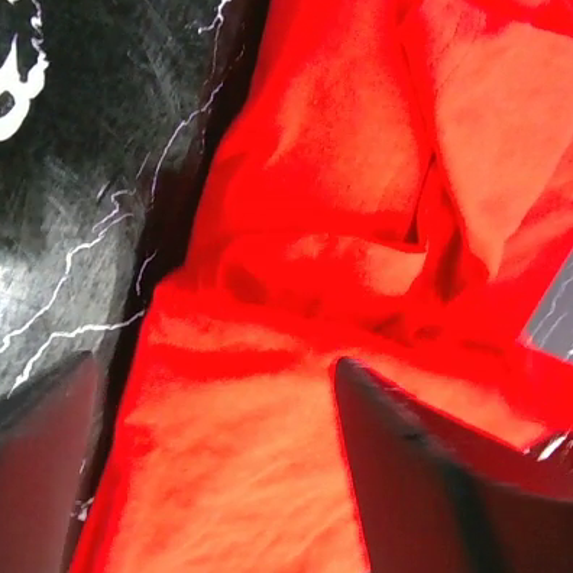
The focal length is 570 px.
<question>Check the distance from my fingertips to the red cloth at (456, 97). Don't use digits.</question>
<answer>Eleven centimetres.</answer>
